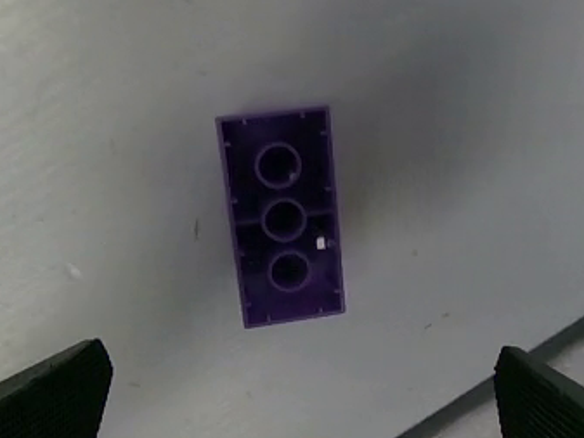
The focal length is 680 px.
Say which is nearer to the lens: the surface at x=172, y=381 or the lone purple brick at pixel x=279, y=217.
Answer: the lone purple brick at pixel x=279, y=217
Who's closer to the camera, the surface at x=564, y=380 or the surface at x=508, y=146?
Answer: the surface at x=564, y=380
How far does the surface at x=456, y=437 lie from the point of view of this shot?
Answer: around 238 millimeters
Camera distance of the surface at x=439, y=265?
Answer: around 224 millimeters
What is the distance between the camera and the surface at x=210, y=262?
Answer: around 213 millimeters
